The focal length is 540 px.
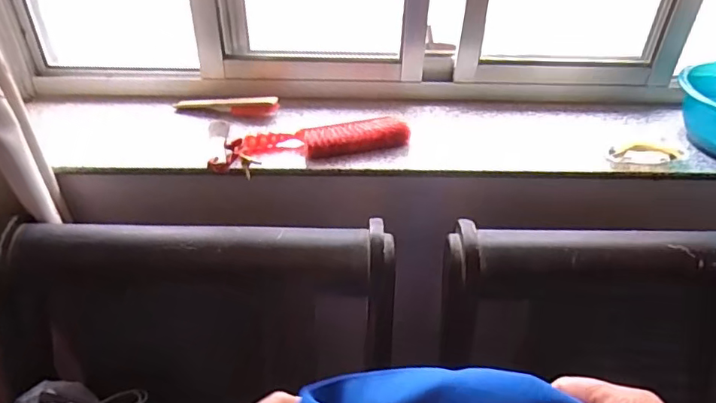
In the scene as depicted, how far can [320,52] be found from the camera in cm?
109.0

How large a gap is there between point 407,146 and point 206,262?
405 millimetres

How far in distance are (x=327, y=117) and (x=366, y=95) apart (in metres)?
0.111

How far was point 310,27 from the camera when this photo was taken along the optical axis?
1.071m

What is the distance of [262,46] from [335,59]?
0.477 feet

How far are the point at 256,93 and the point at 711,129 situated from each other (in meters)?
0.855

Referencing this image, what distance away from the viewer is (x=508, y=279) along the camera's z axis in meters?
0.814

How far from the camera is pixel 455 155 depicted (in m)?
0.974

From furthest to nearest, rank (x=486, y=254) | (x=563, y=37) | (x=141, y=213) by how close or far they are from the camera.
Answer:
(x=563, y=37), (x=141, y=213), (x=486, y=254)

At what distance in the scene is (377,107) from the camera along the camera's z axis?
1.125 meters

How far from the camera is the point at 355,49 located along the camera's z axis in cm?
108.3

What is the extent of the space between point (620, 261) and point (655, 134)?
0.324 metres

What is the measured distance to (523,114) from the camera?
1.087 m

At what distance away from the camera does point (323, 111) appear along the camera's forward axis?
3.504 feet

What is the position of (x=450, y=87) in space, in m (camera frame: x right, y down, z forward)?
(0.188, -0.231, 1.091)

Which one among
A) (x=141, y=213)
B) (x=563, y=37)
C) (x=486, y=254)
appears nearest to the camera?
(x=486, y=254)

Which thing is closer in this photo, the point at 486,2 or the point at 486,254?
the point at 486,254

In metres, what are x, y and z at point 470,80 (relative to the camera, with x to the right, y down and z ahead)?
(0.227, -0.245, 1.089)

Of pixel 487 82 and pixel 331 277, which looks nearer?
pixel 331 277

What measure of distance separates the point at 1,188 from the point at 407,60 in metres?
0.730

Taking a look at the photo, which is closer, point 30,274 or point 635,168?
point 30,274

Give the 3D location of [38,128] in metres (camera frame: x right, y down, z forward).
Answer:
(-0.575, -0.132, 0.970)

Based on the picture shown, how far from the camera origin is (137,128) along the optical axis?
0.982 metres
